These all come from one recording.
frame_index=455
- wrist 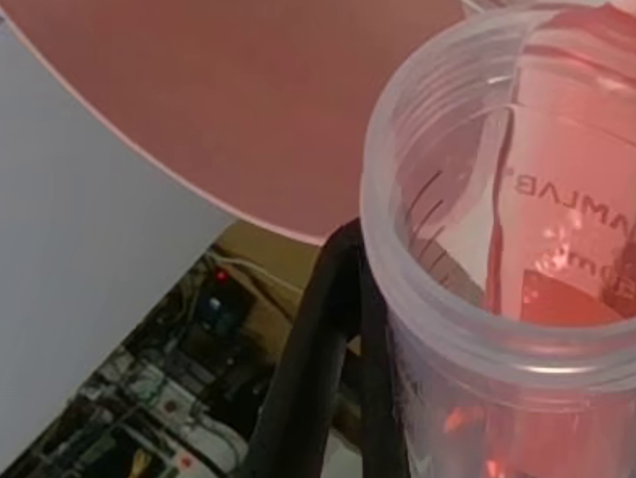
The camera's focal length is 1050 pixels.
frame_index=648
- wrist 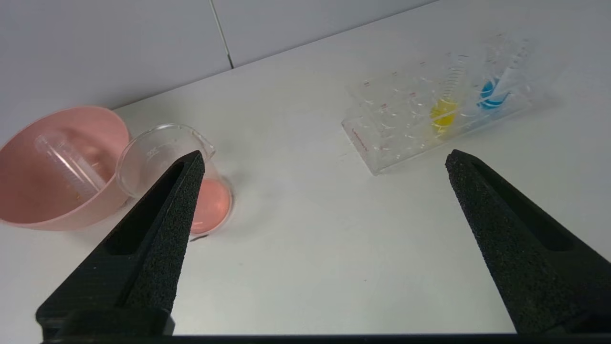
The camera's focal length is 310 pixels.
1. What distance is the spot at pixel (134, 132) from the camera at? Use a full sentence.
The distance from the camera to the spot at pixel (134, 132) is 43.3 centimeters.
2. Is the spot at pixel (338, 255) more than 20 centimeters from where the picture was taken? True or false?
true
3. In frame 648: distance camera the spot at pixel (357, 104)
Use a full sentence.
The spot at pixel (357, 104) sits 42.9 centimeters from the camera.
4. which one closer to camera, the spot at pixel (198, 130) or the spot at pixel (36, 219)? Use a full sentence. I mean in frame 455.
From the camera's viewpoint, the closer of the spot at pixel (198, 130) and the spot at pixel (36, 219) is the spot at pixel (198, 130).
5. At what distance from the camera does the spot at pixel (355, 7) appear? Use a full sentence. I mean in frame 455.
The spot at pixel (355, 7) has a depth from the camera of 26.3 centimeters.
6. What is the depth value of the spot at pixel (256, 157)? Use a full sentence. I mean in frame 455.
Seen from the camera, the spot at pixel (256, 157) lies at a depth of 25.8 centimeters.
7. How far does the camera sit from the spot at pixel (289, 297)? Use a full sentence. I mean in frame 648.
Looking through the camera, the spot at pixel (289, 297) is about 31.1 centimeters away.
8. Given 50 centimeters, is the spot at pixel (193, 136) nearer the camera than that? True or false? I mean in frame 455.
true
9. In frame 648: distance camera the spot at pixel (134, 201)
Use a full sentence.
The distance between the lens and the spot at pixel (134, 201) is 38.8 centimeters.
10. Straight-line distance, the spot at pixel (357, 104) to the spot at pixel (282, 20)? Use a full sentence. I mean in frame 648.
The distance of the spot at pixel (357, 104) from the spot at pixel (282, 20) is about 17.1 centimeters.
